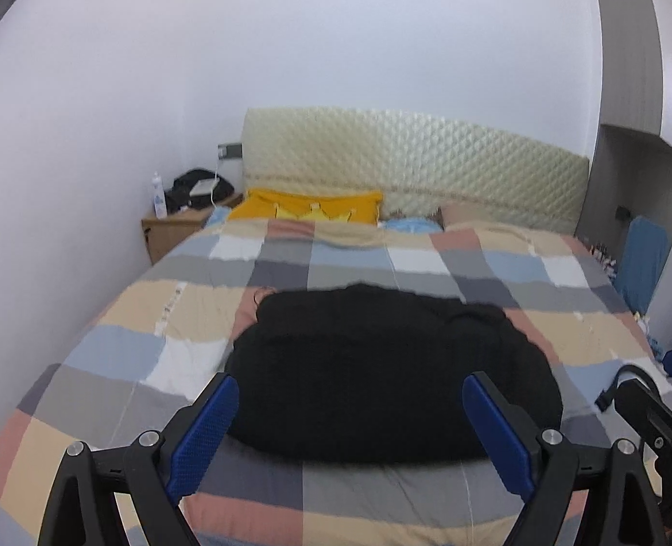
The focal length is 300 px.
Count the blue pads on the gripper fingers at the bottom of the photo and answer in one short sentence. There are two blue pads.
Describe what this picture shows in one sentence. A gripper with dark fingers faces a bed with a multicoloured checked cover, where a black cloth item lies in front of a yellow pillow and a pale quilted headboard.
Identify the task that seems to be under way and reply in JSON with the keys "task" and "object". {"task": "handling or folding a piece of fabric laid on a bed", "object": "black cloth item"}
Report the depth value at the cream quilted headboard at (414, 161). 4.2 ft.
